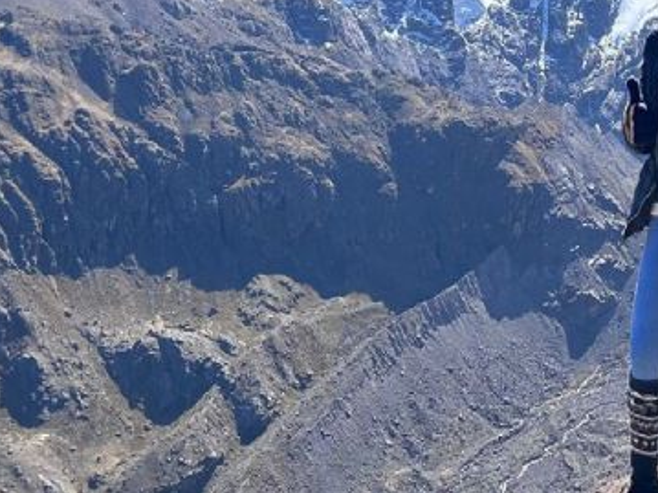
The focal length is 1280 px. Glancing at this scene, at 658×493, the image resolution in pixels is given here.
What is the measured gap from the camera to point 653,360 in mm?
10498

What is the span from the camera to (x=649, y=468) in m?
11.1

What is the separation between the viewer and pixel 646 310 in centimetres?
1039

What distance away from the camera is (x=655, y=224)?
34.3 feet

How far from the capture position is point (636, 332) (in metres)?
10.5

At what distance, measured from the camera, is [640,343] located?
10433 mm

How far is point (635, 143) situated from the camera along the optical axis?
10564 millimetres
